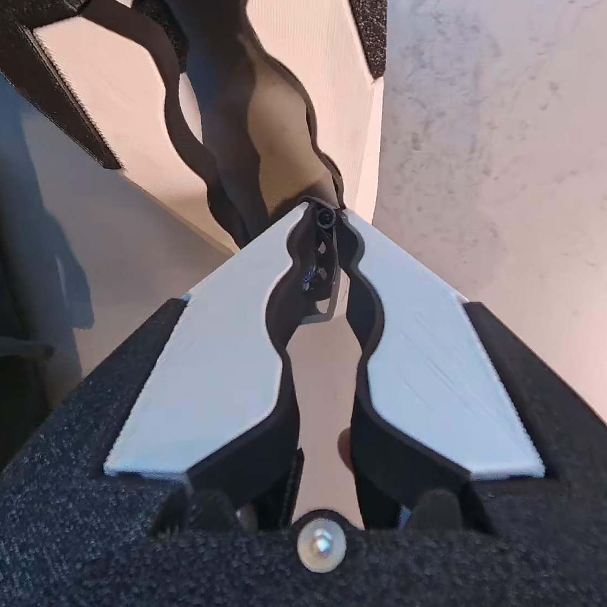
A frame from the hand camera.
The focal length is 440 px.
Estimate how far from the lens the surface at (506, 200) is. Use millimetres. 173
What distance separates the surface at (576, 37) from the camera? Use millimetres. 157
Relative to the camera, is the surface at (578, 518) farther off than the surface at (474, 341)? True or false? false
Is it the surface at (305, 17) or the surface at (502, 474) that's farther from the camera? surface at (305, 17)
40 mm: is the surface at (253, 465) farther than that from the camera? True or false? true
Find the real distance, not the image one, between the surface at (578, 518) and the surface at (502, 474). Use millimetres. 10
